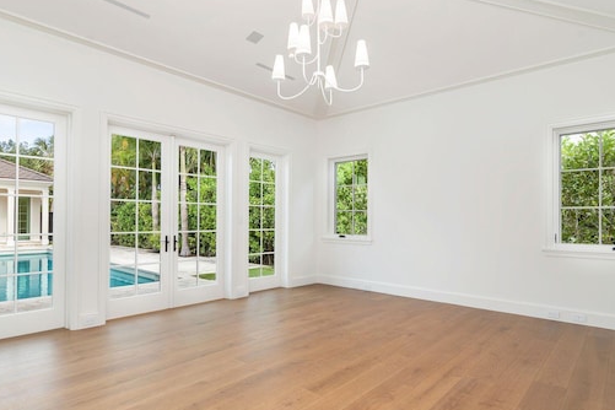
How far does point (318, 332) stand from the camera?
12.9ft

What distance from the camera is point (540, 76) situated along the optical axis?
4687 millimetres

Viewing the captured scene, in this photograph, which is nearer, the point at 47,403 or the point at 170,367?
the point at 47,403

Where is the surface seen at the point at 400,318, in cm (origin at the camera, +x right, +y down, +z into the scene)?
(112, 138, 448)

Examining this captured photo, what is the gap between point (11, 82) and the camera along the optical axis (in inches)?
142

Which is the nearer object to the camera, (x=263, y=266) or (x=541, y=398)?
(x=541, y=398)

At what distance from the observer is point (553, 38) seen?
4210mm

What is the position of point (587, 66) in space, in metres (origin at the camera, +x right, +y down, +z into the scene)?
(3.20, -1.57, 4.38)

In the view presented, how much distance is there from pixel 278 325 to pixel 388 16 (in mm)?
3748

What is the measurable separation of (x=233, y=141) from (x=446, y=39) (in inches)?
122

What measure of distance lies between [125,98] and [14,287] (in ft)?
7.72

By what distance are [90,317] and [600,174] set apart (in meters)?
5.96

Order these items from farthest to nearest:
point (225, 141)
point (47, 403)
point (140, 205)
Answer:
1. point (225, 141)
2. point (140, 205)
3. point (47, 403)

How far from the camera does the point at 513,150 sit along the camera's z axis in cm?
483

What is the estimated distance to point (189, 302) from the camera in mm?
5087

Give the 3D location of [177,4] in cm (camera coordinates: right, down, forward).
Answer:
(-135, -207, 393)

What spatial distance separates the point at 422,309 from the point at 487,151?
2.27 meters

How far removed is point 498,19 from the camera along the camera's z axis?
4.13 meters

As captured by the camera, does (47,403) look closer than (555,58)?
Yes

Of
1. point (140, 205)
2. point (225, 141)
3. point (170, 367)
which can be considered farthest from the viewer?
point (225, 141)

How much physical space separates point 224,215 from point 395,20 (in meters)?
3.42

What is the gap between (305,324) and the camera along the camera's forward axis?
418 centimetres

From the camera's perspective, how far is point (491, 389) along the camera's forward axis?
2.63 metres
